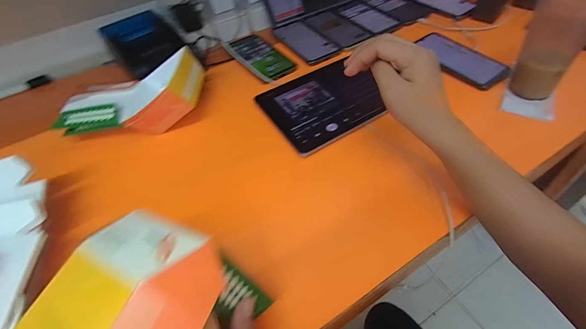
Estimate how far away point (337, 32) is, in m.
0.633
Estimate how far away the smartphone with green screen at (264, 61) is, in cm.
58.7
